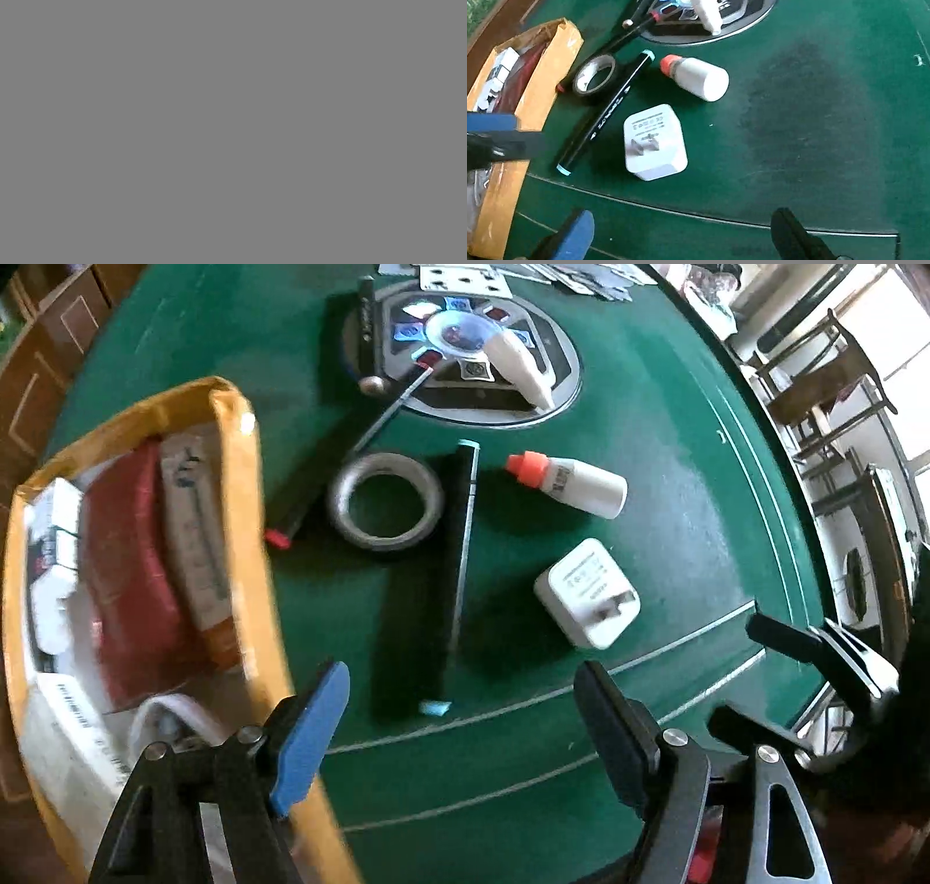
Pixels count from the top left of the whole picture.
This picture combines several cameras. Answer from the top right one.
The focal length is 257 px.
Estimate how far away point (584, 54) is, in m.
0.315
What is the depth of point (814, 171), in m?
0.165
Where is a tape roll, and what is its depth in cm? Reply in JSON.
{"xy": [595, 74], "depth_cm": 28.5}
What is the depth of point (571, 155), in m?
0.227
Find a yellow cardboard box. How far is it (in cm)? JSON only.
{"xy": [539, 91], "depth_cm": 26.4}
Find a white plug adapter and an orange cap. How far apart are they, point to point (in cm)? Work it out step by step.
White plug adapter: at (653, 143), depth ≈ 18.3 cm
Orange cap: at (668, 63), depth ≈ 22.6 cm
Difference across the image ≈ 7.2 cm
Depth difference = 22.6 − 18.3 = 4.3 cm
Total distance = √(difference across the image² + depth difference²) = √(7.2² + 4.3²) = 8.4 cm
